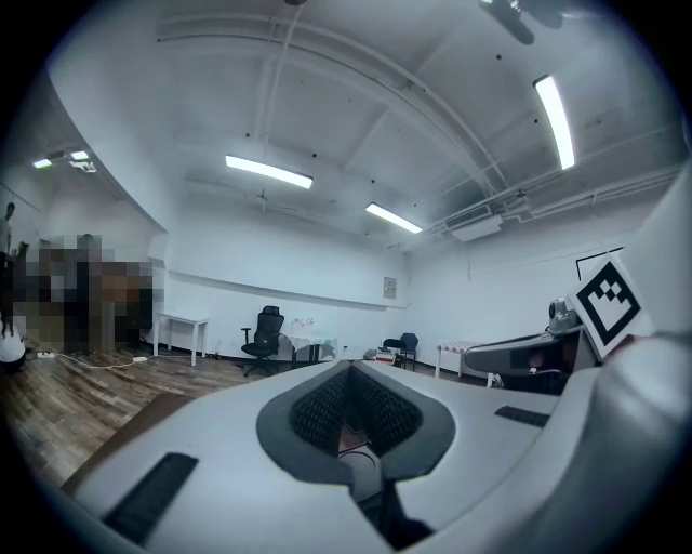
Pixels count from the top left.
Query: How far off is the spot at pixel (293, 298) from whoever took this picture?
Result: Around 3.391m
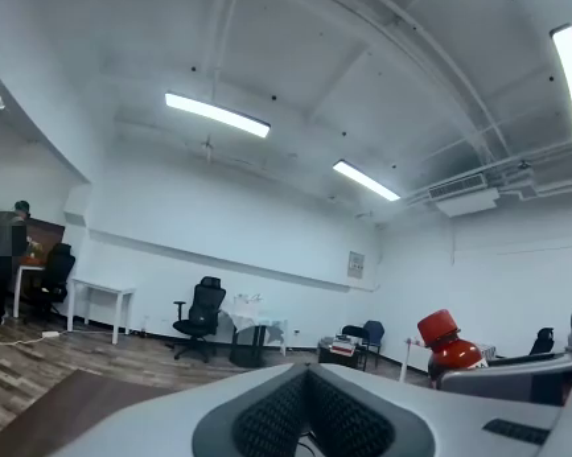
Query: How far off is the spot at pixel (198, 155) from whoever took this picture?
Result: Around 3.581m
